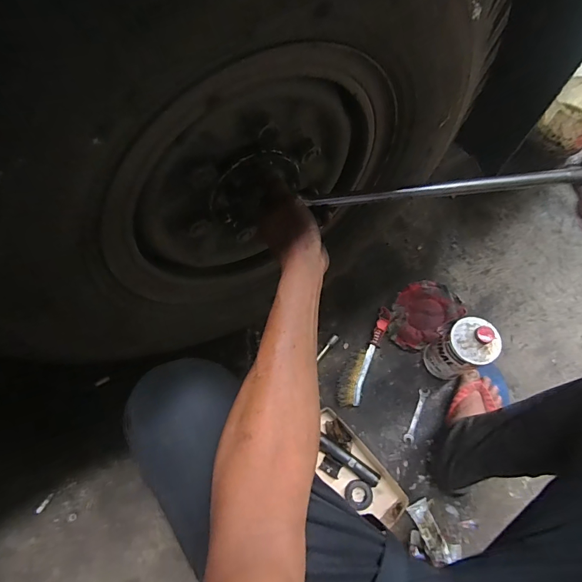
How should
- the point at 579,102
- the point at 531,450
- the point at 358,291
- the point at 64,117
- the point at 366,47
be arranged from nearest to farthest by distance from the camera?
1. the point at 64,117
2. the point at 366,47
3. the point at 531,450
4. the point at 358,291
5. the point at 579,102

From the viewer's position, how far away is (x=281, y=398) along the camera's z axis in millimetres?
325

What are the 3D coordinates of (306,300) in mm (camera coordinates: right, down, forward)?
(16, 10, 374)

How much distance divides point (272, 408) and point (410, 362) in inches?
23.02

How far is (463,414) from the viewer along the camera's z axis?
0.728m

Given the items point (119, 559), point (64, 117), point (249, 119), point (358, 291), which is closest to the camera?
point (64, 117)

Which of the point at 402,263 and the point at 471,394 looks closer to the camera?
the point at 471,394

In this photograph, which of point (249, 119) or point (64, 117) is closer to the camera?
point (64, 117)

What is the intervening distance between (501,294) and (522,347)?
128mm

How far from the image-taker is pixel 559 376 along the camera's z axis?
2.641 feet

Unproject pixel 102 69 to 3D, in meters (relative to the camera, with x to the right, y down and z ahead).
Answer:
(-0.120, -0.141, 0.236)

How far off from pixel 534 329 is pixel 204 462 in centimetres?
81.1

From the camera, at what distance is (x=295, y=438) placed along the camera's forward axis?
312mm

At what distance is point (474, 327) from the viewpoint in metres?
0.655

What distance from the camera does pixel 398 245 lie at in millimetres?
929

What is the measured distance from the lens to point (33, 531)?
69.5 cm

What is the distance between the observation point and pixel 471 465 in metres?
0.638

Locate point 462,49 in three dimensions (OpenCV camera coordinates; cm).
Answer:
(19.0, -26.7, 41.0)

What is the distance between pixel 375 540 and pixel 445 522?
0.392 meters

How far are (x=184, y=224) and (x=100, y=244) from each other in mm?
124

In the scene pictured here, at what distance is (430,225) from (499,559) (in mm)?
735

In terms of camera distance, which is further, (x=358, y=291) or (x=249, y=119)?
(x=358, y=291)

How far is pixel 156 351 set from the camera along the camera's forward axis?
2.127ft
